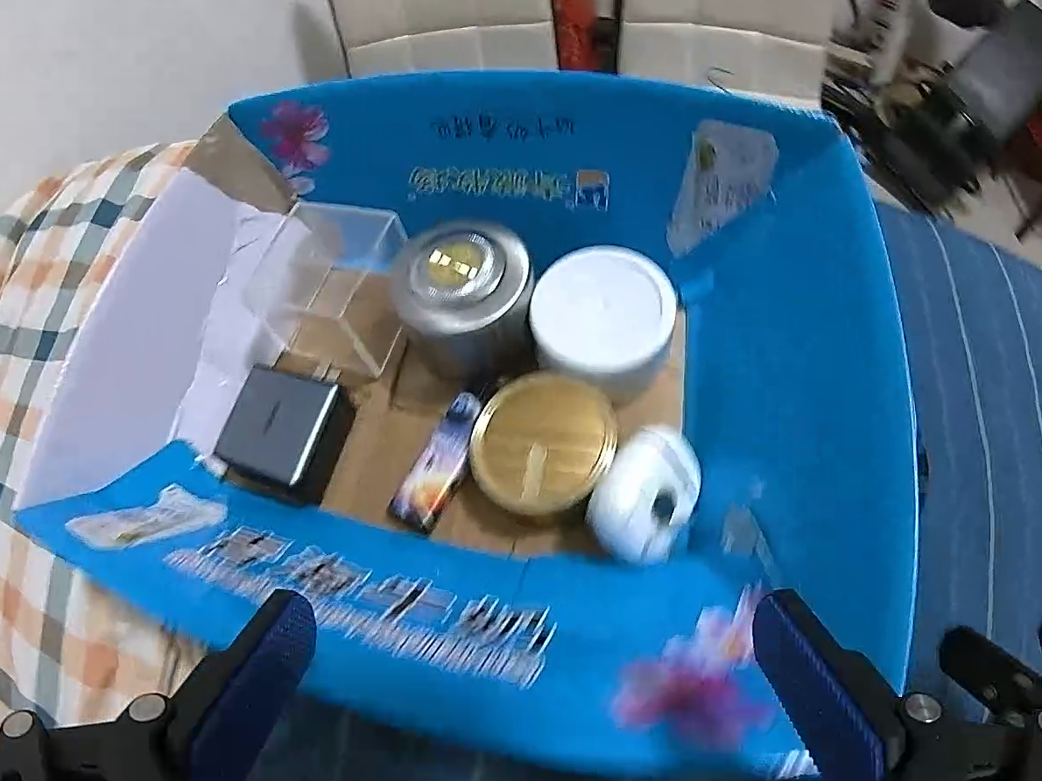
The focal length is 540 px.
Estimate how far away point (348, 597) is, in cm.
17.7
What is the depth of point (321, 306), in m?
0.291
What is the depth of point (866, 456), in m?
0.146
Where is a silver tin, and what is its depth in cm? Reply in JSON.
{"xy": [462, 288], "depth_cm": 23.1}
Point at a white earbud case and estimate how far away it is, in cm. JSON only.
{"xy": [646, 494], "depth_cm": 21.3}
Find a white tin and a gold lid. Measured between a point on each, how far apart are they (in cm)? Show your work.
White tin: at (602, 319), depth ≈ 23.1 cm
Gold lid: at (543, 443), depth ≈ 22.7 cm
Difference in the image plane ≈ 6.1 cm
Depth difference = 23.1 − 22.7 = 0.4 cm
Distance = √(difference in the image plane² + depth difference²) = √(6.1² + 0.4²) = 6.1 cm
